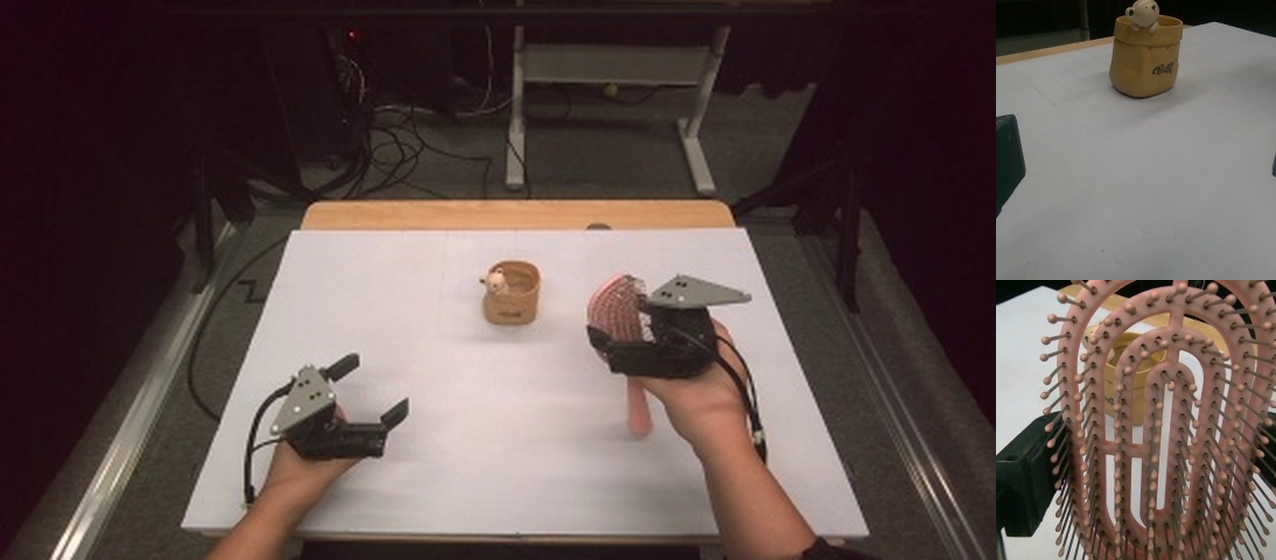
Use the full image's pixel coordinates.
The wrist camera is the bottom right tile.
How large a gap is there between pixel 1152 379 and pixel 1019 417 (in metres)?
0.27

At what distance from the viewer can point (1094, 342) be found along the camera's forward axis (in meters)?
0.08

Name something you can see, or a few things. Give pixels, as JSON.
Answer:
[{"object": "pink hairbrush", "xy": [1167, 425]}]

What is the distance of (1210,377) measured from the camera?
0.08 meters

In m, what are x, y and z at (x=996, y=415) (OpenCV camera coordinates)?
(-0.167, -0.005, 0.306)

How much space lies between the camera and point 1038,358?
1.255 ft

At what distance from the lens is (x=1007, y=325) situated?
0.45 m

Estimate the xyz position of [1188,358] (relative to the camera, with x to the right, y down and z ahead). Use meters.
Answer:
(0.077, -0.091, 0.375)

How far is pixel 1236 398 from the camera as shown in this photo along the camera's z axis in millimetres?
79

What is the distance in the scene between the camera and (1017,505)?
0.216 ft

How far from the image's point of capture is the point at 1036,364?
1.227ft

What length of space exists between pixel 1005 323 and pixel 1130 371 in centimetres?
47.1

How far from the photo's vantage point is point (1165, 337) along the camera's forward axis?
0.08 m
